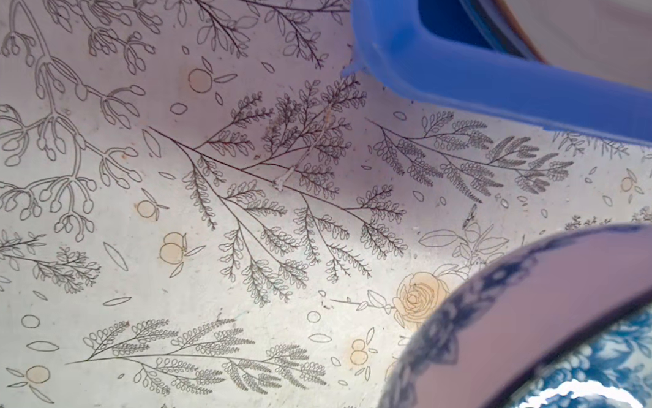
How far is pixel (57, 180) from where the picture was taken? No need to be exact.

The z-distance from the camera to pixel (57, 180) is 18 cm.

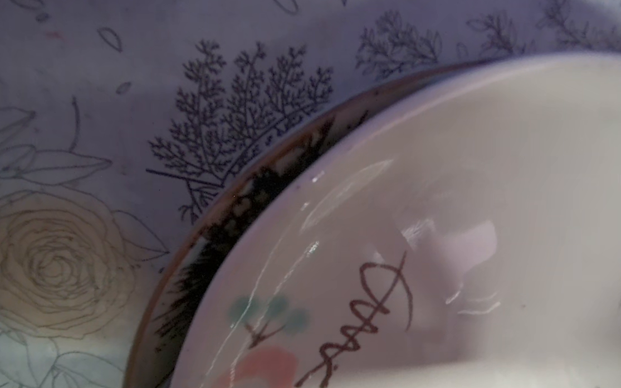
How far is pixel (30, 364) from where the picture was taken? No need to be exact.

The z-distance from the camera to pixel (30, 364) is 11 cm.

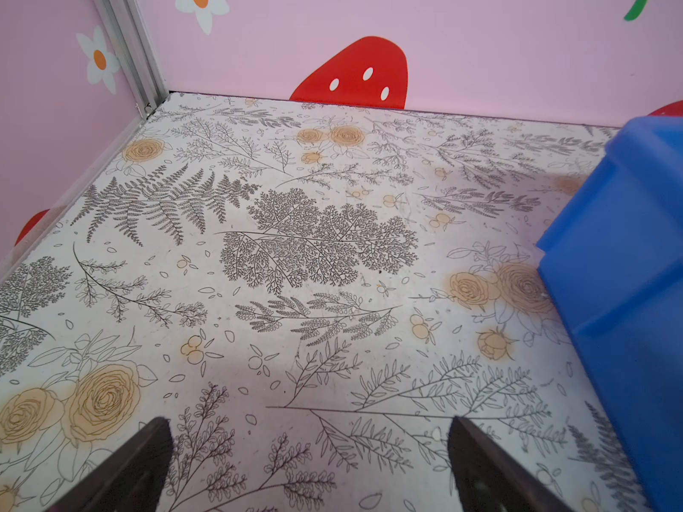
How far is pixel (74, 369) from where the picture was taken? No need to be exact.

The z-distance from the camera to pixel (74, 369) is 15 cm.

